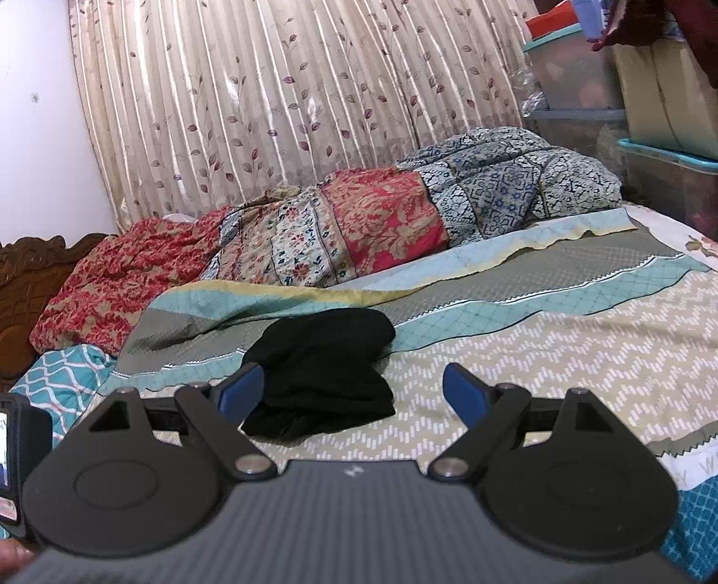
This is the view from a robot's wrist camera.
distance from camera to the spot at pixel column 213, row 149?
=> 128.5 centimetres, roughly.
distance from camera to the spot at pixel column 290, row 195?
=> 104.9 centimetres, roughly.
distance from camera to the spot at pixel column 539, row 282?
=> 50.2 centimetres, roughly.
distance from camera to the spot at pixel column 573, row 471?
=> 4.7 centimetres, roughly.
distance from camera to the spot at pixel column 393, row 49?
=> 107.8 centimetres, roughly.
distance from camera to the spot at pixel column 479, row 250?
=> 66.0 centimetres, roughly.
